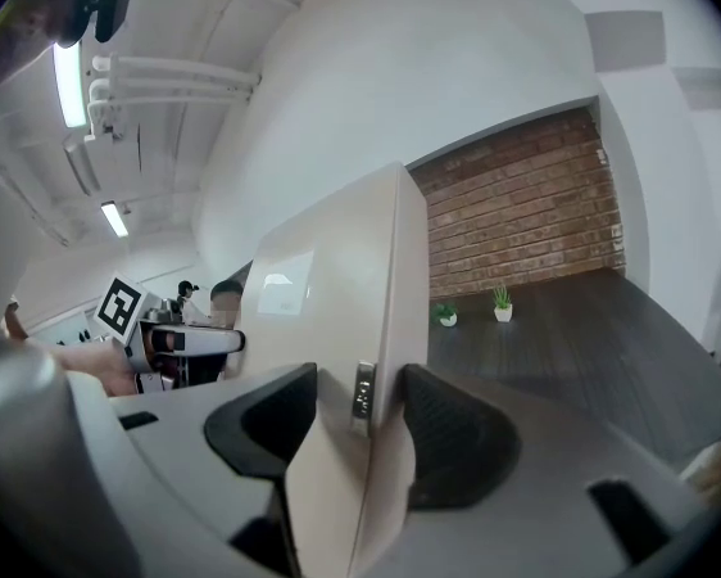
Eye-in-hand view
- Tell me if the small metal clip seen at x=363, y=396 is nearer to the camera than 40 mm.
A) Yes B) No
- B) No
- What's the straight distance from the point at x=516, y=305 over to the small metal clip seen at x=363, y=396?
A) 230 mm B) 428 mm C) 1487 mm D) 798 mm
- D) 798 mm
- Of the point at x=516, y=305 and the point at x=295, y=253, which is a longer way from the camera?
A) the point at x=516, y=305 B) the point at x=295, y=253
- A) the point at x=516, y=305
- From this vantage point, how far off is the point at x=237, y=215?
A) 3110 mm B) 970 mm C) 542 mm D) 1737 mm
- D) 1737 mm
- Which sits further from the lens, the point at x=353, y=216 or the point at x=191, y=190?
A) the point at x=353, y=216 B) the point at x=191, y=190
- B) the point at x=191, y=190
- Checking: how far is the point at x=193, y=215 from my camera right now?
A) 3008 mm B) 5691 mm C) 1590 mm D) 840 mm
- A) 3008 mm
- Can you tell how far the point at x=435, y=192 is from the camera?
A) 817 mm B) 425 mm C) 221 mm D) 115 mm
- A) 817 mm
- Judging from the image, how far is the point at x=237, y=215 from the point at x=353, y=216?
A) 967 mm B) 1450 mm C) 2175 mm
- C) 2175 mm
